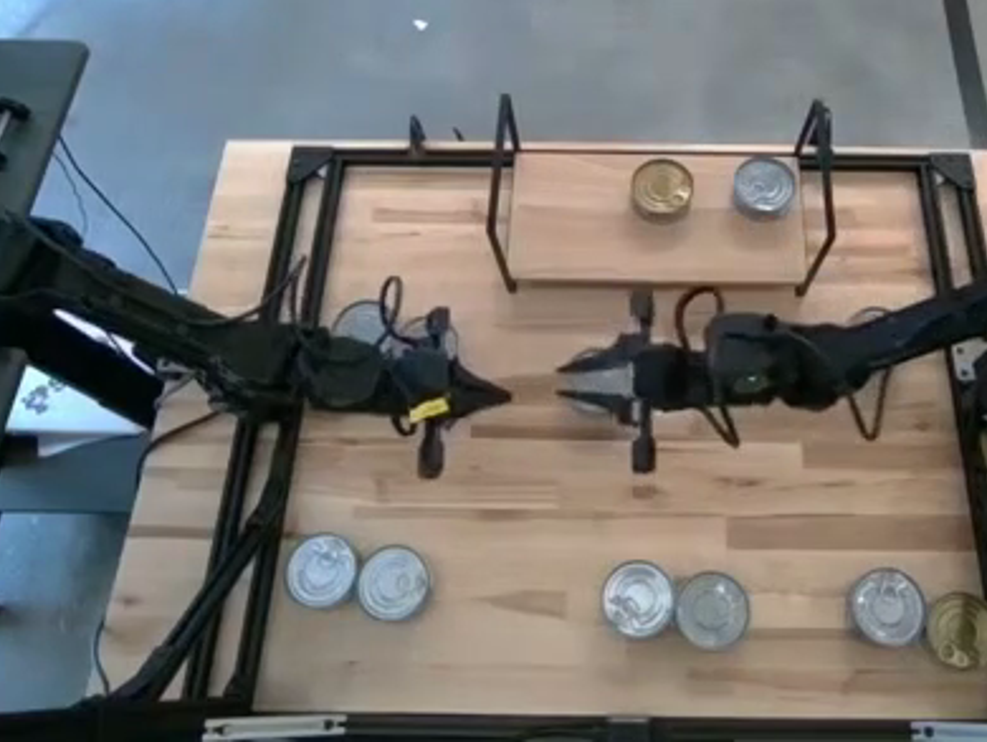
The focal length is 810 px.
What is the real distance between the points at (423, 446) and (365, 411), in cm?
7.4
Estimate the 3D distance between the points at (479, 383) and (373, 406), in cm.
11.5
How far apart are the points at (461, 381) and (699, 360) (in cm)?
26.5
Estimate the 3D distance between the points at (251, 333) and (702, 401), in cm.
44.9
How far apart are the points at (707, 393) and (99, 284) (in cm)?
56.7
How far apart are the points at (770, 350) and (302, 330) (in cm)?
46.6
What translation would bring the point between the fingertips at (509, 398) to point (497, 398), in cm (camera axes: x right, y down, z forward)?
-1.2, -0.2, -1.4
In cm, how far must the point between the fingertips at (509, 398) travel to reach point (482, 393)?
3.2
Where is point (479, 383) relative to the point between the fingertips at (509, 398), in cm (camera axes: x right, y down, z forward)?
-3.1, -1.9, -1.9
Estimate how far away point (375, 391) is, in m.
0.828
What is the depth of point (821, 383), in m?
0.753
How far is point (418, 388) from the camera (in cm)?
78.8
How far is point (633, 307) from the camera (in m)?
0.790
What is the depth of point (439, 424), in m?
0.855
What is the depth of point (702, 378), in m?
0.769
